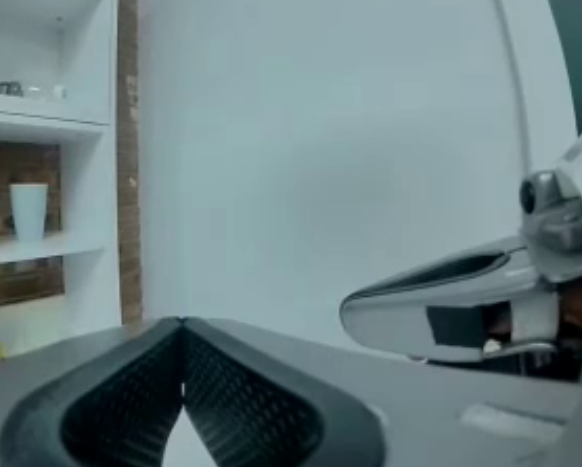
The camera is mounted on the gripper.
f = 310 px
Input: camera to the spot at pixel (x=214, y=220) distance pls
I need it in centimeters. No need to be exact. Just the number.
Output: 91
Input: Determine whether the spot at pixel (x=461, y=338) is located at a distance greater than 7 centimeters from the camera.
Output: Yes.
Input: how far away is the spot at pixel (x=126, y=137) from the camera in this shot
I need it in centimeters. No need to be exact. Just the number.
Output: 94
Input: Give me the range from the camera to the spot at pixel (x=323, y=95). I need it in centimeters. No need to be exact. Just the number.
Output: 74
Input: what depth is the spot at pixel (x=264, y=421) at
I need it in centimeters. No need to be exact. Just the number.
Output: 8
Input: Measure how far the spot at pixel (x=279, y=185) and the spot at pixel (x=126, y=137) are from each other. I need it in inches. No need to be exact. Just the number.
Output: 23
